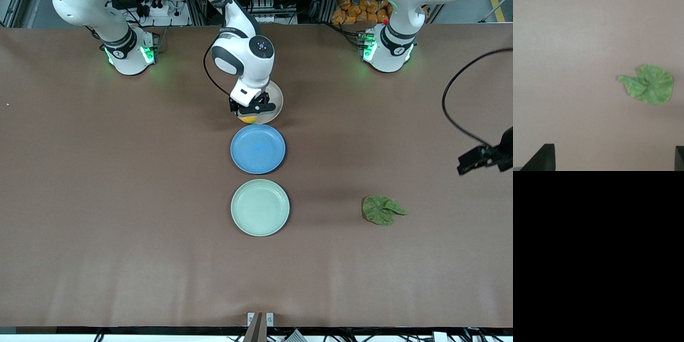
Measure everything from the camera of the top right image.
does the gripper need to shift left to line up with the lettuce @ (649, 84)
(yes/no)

no

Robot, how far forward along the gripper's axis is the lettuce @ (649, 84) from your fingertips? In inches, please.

15.4

